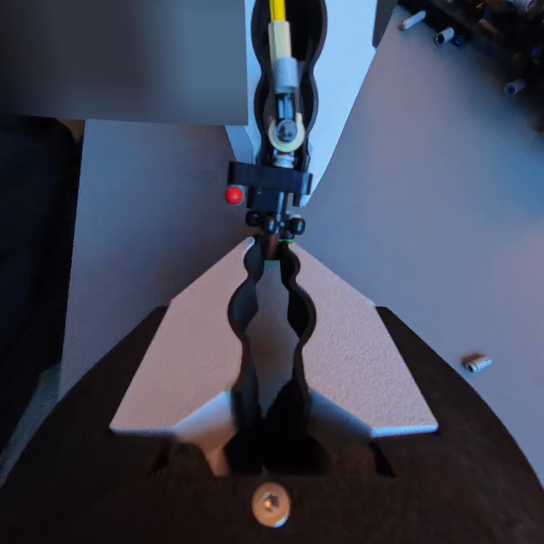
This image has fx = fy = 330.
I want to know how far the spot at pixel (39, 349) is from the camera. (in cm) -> 25.9 cm.
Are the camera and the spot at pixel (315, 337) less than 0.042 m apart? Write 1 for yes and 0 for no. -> 0
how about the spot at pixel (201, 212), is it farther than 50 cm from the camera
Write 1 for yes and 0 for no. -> 0
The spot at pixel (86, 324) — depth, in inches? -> 6.8 in.
